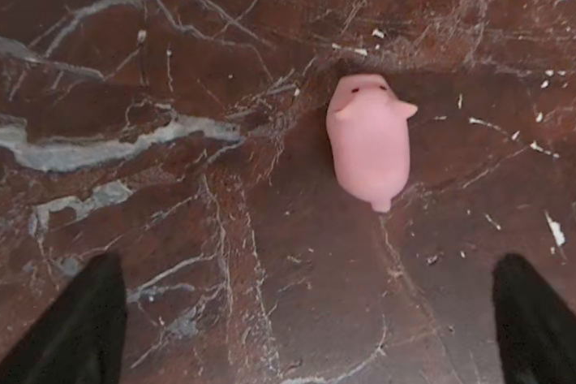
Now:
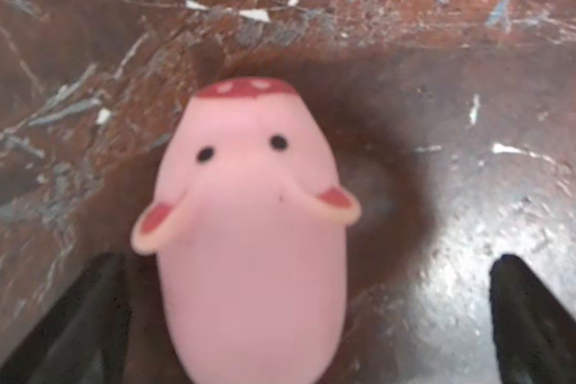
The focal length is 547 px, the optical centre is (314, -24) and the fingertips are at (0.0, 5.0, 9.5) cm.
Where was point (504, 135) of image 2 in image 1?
[474, 114]
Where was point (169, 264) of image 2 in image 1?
[340, 132]
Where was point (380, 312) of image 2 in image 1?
[421, 196]
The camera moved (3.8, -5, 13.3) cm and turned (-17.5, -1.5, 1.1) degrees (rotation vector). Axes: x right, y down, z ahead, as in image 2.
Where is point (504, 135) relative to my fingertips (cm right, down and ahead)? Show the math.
Same point in image 1: (474, 114)
Lens distortion: small
Corrected for the turn = (474, 114) rotated by (17.5, 1.5, -1.1) degrees = (486, -59)
Parallax in y = -59 − 135 = -194 px
Pixels from centre = -59 − (-24) = -35 px
Depth = (focal length × move down − pixels from centre × move ahead) ÷ parallax = (547 × (-5) − (-35) × 13.3) ÷ (-194) = (-2735 − (-465.5)) ÷ (-194) = -2269.5 ÷ (-194) = 11.7 cm
Right of the camera ≈ 4.1 cm
Down from the camera ≈ 3.2 cm
Offset = (right, down, depth) − fingertips = (4.1, 3.2, 11.7) − (0.0, 5.0, 9.5) = (4.1, -1.8, 2.2) cm
Would the fingertips close on that exact spot? no
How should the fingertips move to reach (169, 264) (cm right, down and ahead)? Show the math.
Same point in image 1: (340, 132)
Lens distortion: small
Corrected for the turn = (340, 132) rotated by (17.5, 1.5, -1.1) degrees = (355, -40)
Parallax in y = -40 − 264 = -304 px
Pixels from centre = -40 − (-24) = -16 px
Depth = (focal length × move down − pixels from centre × move ahead) ÷ parallax = (547 × (-5) − (-16) × 13.3) ÷ (-304) = (-2735 − (-212.8)) ÷ (-304) = -2522.2 ÷ (-304) = 8.3 cm
Right of the camera ≈ -2.2 cm
Down from the camera ≈ 4.1 cm
Offset = (right, down, depth) − fingertips = (-2.2, 4.1, 8.3) − (0.0, 5.0, 9.5) = (-2.2, -0.9, -1.2) cm
Would the fingertips close on that exact spot? maybe
